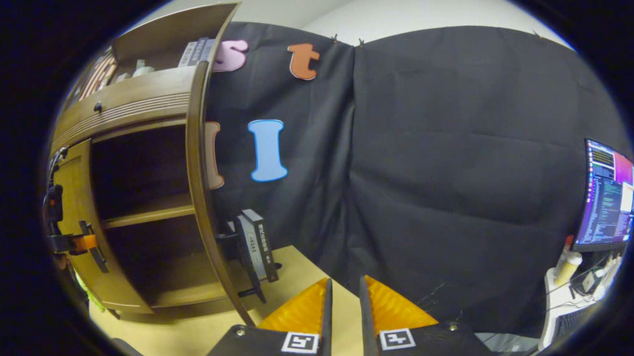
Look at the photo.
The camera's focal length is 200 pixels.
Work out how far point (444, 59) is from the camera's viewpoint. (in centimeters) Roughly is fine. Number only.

58

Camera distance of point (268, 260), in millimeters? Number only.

644

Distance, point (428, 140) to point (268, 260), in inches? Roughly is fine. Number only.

32

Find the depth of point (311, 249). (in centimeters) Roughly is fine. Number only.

107

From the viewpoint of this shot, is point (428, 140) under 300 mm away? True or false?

False

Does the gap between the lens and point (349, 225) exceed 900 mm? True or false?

True

